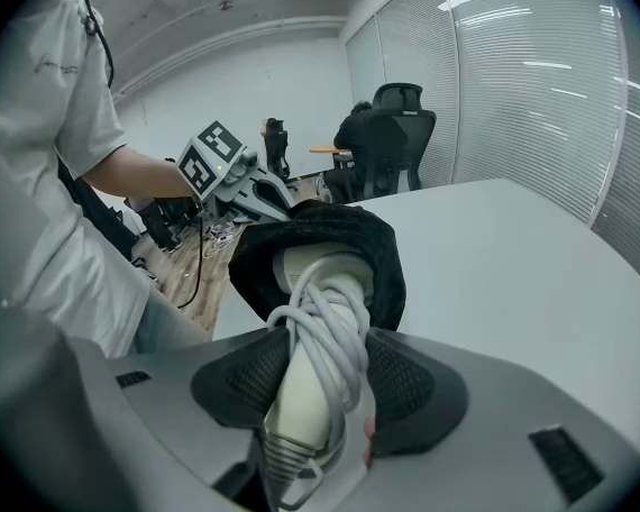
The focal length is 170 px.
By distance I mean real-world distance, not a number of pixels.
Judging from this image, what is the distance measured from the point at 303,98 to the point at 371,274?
3.519m

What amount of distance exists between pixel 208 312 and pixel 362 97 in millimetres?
3376

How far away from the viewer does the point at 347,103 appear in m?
2.384

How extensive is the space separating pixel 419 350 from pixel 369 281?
59mm

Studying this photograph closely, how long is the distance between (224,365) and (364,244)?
0.328 ft

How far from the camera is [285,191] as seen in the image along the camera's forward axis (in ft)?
0.918

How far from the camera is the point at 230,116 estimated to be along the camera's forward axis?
230.6 cm

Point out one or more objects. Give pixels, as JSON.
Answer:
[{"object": "hair dryer", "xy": [310, 286]}, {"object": "cord", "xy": [338, 330]}]

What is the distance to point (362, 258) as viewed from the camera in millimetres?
112

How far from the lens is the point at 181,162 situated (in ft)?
0.569

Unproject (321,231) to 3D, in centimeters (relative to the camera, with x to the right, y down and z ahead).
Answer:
(0.1, -1.7, 11.7)

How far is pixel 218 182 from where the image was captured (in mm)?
186

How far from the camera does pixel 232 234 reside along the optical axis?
78.51 inches

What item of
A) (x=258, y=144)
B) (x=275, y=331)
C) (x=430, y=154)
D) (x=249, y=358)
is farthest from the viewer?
(x=258, y=144)

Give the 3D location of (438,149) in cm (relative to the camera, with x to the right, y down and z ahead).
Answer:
(103.3, -93.3, 114.3)

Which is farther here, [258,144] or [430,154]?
[258,144]

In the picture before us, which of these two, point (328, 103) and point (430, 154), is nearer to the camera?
point (430, 154)

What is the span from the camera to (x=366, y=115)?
0.720m
